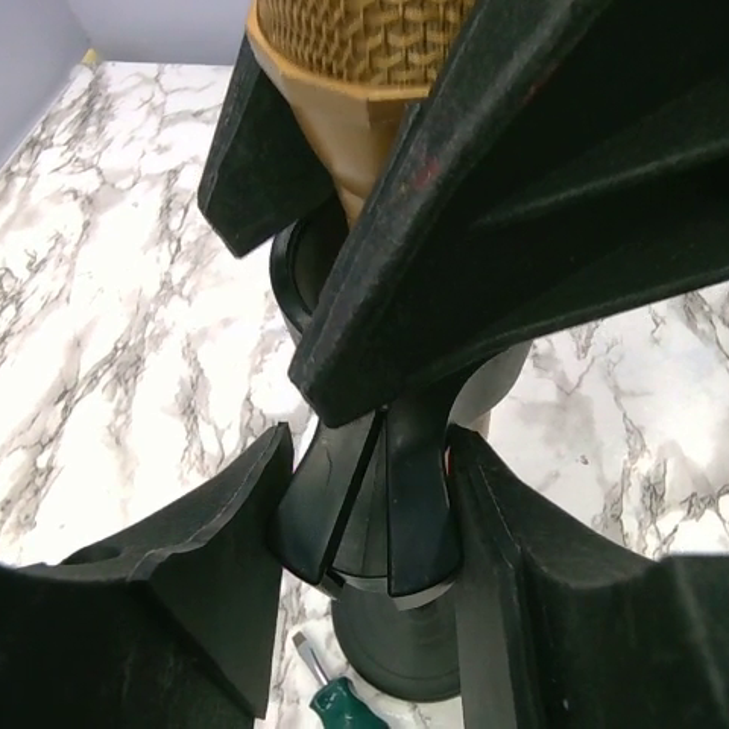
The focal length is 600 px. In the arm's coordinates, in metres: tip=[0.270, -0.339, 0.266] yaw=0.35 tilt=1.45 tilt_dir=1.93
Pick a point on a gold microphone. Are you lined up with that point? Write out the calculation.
Gold microphone: pixel (347, 61)
Spot straight below the gripper: (438, 621)
Offset right in the picture ≈ 0.010 m, ignoring height (the point only appears left of the landing spot because of the viewpoint)
Offset up in the picture ≈ 0.009 m
Picture right, in the arm's axes = (cos(yaw), sin(yaw)) = (cos(0.35), sin(0.35)) = (0.939, 0.343)
Picture up, in the arm's axes = (-sin(yaw), cos(yaw)) = (-0.343, 0.939)
Move = offset right × picture right + offset up × picture up = 0.010 × (0.939, 0.343) + 0.009 × (-0.343, 0.939) = (0.006, 0.012) m
Goal = tip + move = (0.270, -0.339) + (0.006, 0.012) = (0.276, -0.327) m
Distance to move = √(0.006² + 0.012²) = 0.013 m
Lined up (within 0.02 m)? 0.013 < 0.02, so yes
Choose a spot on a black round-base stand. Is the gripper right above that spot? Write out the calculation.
Black round-base stand: pixel (401, 649)
Spot straight below the gripper: (438, 621)
Offset right in the picture ≈ -0.022 m
Offset up in the picture ≈ -0.016 m
Picture right, in the arm's axes = (cos(yaw), sin(yaw)) = (cos(0.35), sin(0.35)) = (0.939, 0.343)
Picture up, in the arm's axes = (-sin(yaw), cos(yaw)) = (-0.343, 0.939)
Move = offset right × picture right + offset up × picture up = -0.022 × (0.939, 0.343) + (-0.016) × (-0.343, 0.939) = (-0.015, -0.023) m
Goal = tip + move = (0.270, -0.339) + (-0.015, -0.023) = (0.255, -0.362) m
Distance to move = √((-0.015)² + (-0.023)²) = 0.027 m
Lined up (within 0.02 m)? 0.027 ≥ 0.02, so no
